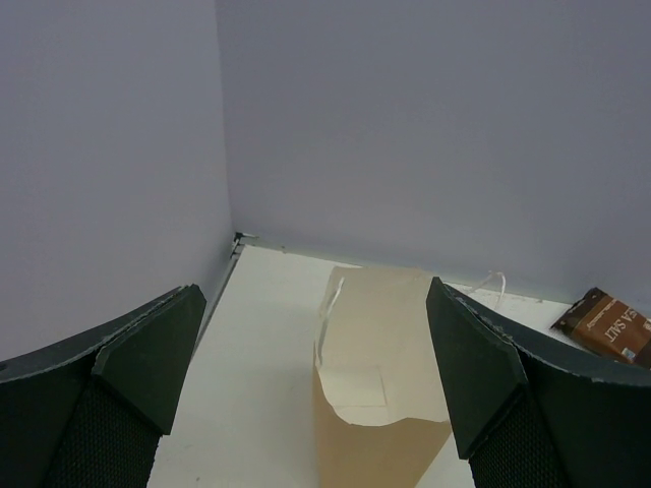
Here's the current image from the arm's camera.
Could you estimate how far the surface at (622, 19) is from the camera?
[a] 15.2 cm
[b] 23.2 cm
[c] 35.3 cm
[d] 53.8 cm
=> [d] 53.8 cm
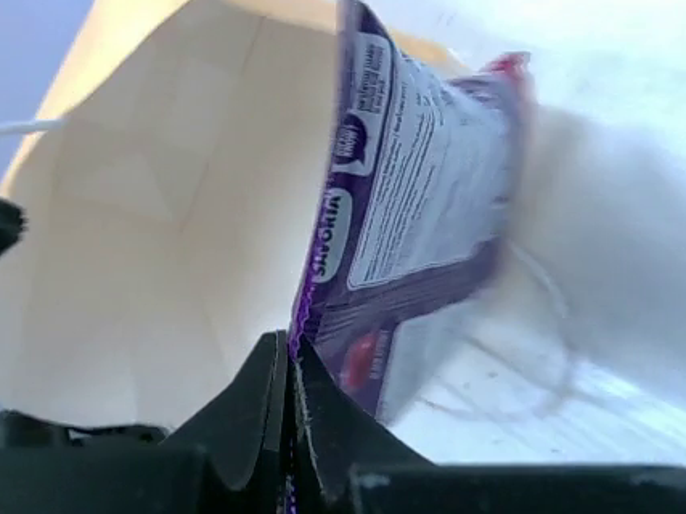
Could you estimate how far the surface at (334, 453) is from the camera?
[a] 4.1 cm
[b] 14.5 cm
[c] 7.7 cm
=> [c] 7.7 cm
